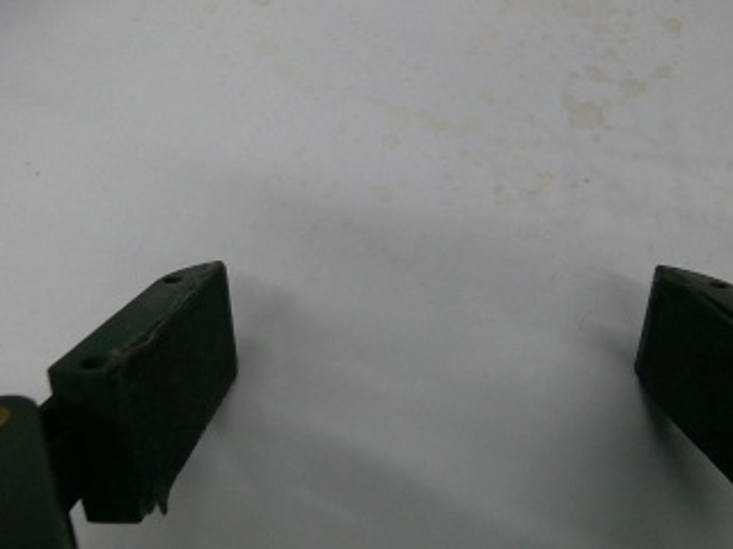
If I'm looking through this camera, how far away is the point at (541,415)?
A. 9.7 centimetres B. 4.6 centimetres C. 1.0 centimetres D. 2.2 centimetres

A. 9.7 centimetres

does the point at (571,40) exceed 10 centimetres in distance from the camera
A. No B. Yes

B. Yes

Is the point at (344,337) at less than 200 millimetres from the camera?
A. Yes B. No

A. Yes

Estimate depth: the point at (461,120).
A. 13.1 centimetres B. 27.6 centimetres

A. 13.1 centimetres

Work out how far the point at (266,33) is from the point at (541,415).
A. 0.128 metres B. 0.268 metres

A. 0.128 metres

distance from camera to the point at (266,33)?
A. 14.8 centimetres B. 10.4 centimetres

A. 14.8 centimetres

